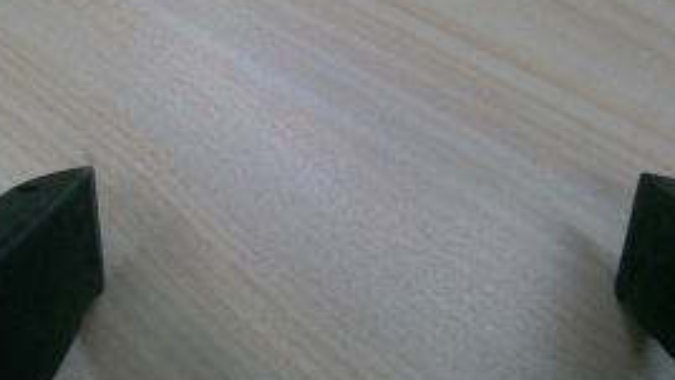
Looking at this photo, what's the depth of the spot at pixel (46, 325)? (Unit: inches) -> 2.7 in
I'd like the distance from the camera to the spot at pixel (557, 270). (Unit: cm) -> 10.2 cm
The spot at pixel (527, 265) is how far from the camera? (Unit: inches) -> 4.0 in
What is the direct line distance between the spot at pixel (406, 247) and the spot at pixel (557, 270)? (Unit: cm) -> 2.7 cm
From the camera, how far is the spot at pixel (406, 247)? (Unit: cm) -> 10.2 cm
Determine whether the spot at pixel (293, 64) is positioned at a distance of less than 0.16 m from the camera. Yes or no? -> yes
